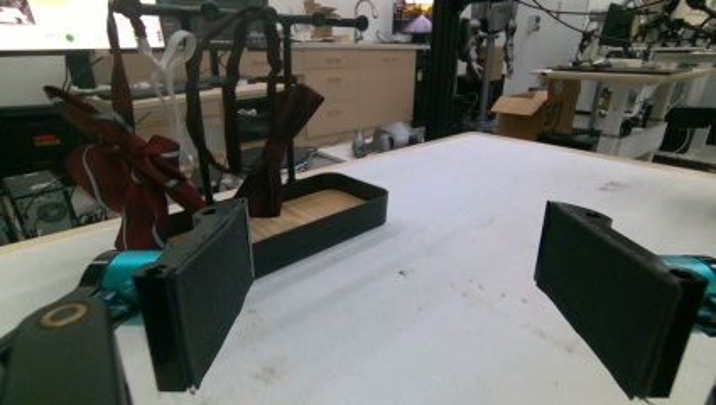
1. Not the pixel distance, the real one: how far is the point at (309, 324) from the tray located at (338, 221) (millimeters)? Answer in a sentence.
In the real scene, the point at (309, 324) and the tray located at (338, 221) are separated by 107 mm, point to point.
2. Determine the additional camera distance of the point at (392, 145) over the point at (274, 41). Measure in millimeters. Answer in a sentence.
Compared with the point at (274, 41), the point at (392, 145) is farther from the lens by 2292 mm.
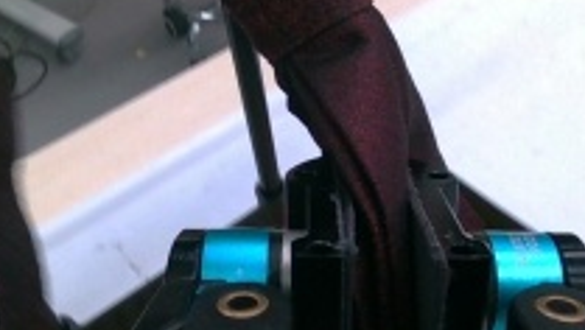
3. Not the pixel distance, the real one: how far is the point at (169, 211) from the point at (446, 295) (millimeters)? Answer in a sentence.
In the real scene, the point at (169, 211) and the point at (446, 295) are separated by 207 mm, point to point.
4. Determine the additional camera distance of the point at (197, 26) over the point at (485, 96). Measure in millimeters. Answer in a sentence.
Compared with the point at (485, 96), the point at (197, 26) is farther from the lens by 1129 mm.
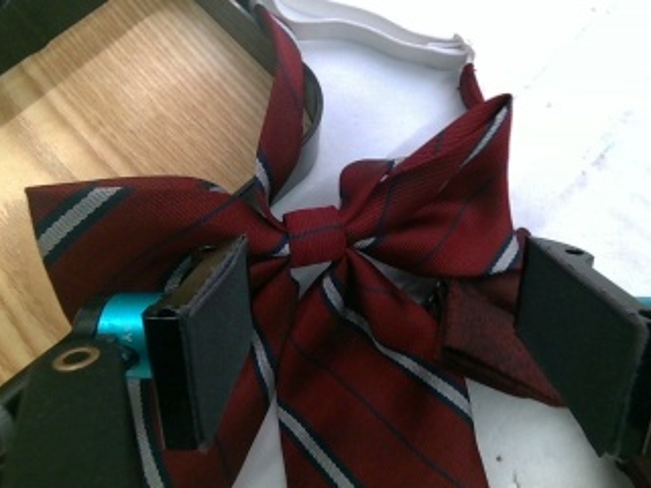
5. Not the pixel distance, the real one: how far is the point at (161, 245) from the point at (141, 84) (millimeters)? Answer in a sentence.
In the real scene, the point at (161, 245) and the point at (141, 84) are separated by 93 mm, point to point.
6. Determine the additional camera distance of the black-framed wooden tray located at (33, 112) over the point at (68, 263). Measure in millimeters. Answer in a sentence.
Compared with the point at (68, 263), the black-framed wooden tray located at (33, 112) is farther from the lens by 59 mm.
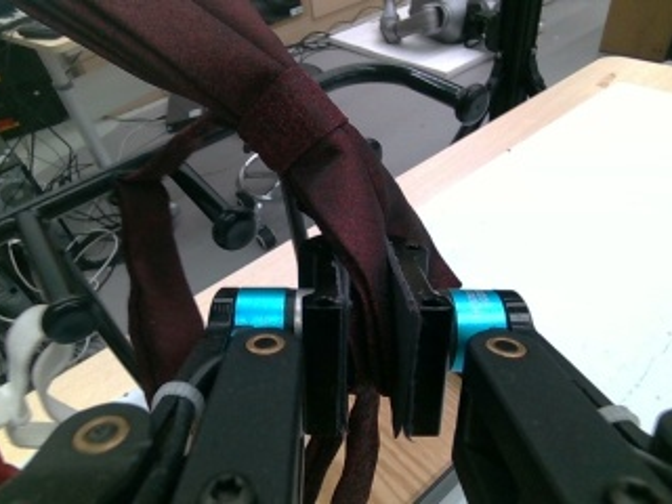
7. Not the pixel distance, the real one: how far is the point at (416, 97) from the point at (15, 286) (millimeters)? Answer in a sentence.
In the real scene, the point at (416, 97) and the point at (15, 286) are separated by 1619 mm, point to point.
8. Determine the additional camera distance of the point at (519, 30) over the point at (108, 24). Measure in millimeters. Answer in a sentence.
Compared with the point at (108, 24), the point at (519, 30) is farther from the lens by 1184 mm.
